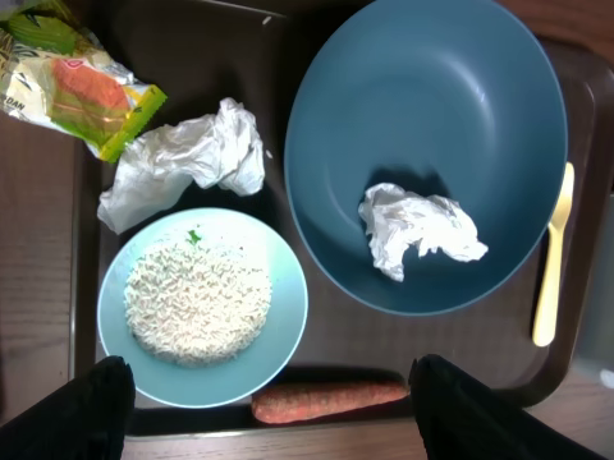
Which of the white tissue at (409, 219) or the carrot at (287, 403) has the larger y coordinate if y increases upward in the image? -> The white tissue
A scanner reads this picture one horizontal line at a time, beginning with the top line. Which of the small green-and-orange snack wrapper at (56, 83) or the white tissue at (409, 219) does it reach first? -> The small green-and-orange snack wrapper
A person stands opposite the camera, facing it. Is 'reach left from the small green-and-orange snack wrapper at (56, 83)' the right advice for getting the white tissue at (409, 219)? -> Yes
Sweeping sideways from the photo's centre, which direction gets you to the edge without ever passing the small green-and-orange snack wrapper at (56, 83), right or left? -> Right
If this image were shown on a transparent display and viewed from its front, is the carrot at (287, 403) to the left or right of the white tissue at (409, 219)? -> Left
